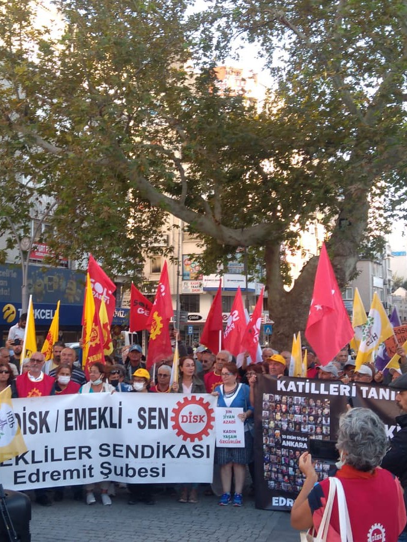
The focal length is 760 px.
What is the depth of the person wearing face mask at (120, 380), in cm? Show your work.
Edges: (113, 364), (123, 392)
Physical span: about 38.6 cm
Span in the image = sqrt((123 - 113)^2 + (392 - 364)^2) = 30 px
Depth = focal length * physical span / span in the image = 760 * 38.6 / 30 = 977.9 cm
